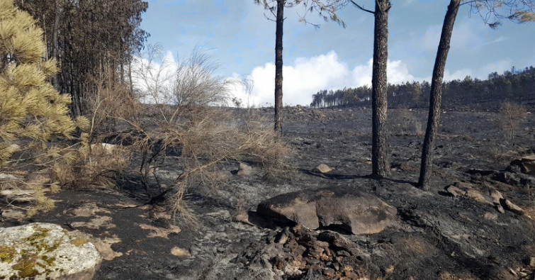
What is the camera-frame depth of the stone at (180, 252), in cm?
475.0
